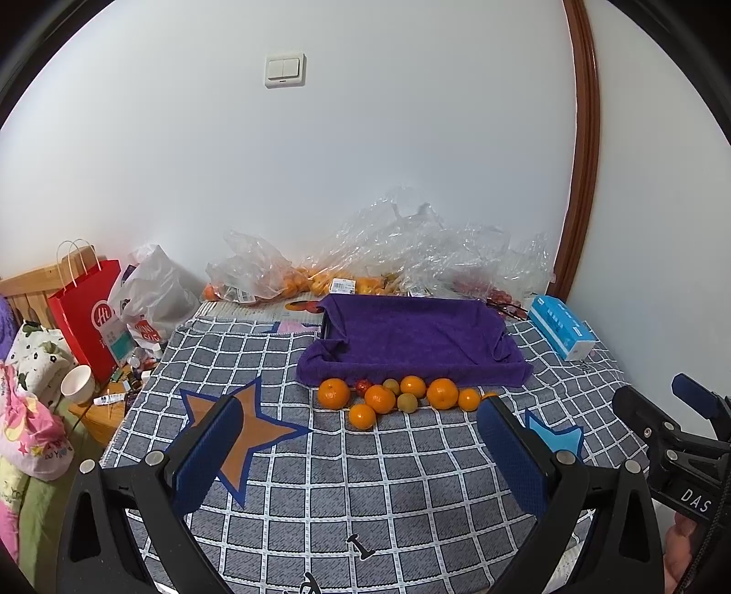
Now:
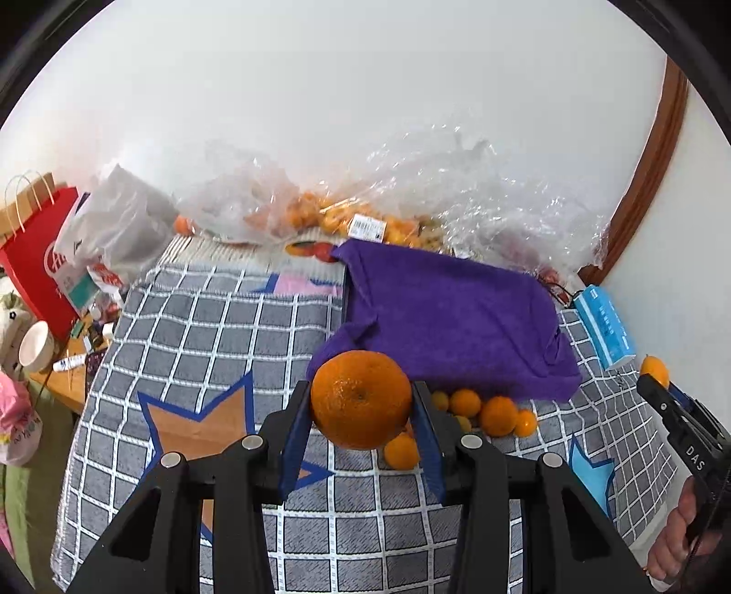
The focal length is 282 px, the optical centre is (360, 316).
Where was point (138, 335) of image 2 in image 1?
[180, 358]
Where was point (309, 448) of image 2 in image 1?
[295, 416]
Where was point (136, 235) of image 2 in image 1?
[173, 301]
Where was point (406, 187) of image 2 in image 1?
[368, 252]
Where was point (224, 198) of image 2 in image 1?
[239, 270]
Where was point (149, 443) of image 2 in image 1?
[185, 416]
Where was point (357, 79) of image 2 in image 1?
[323, 177]
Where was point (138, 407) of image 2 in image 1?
[179, 397]
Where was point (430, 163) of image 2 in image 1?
[382, 231]
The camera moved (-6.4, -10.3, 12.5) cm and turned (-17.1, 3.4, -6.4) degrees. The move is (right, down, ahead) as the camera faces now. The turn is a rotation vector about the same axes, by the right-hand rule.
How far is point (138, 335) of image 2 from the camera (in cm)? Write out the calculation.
Same point in image 1: (180, 358)
Lens distortion: too large to triangulate
Estimated depth ≈ 24.9 cm
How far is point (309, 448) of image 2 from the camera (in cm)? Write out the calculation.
Same point in image 1: (295, 416)
Lens distortion: too large to triangulate
Estimated depth ≈ 22.2 cm
